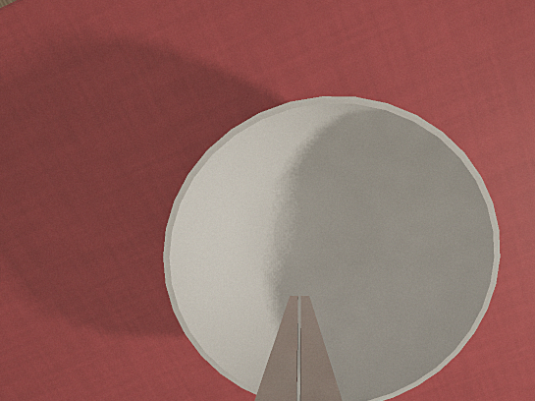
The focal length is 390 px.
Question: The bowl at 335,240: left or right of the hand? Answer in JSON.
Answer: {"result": "right"}

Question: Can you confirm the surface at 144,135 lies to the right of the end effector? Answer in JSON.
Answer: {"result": false}

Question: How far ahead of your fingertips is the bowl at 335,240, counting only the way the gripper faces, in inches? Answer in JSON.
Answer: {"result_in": 5.4}

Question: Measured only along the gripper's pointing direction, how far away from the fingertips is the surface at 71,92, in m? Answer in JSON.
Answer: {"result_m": 0.139}

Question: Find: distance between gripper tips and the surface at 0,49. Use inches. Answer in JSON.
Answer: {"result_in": 9.2}

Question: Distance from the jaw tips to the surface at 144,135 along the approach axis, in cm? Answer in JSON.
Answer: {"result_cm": 13.9}

